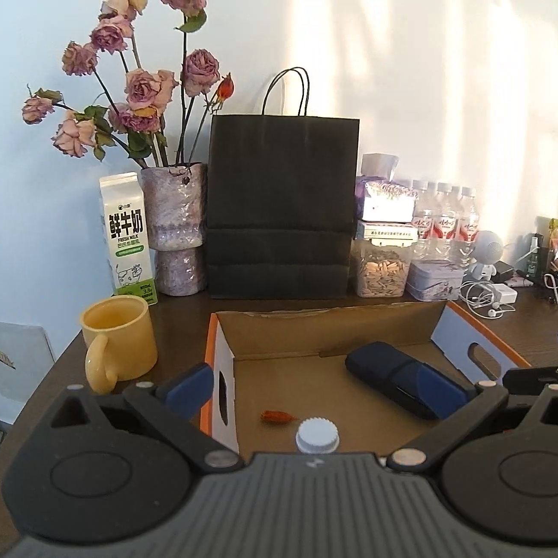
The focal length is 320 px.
Is the black paper bag at pixel (282, 206) too wide relative to a 5 inches gripper opening? Return a boolean.
=> True
To get the open cardboard box at pixel (332, 339) over to the yellow mug, would it have to go right or left in the image?
=> Left.
Using the yellow mug as the anchor, say whether the black paper bag at pixel (282, 206) is right or left of it in the image.
=> Right.
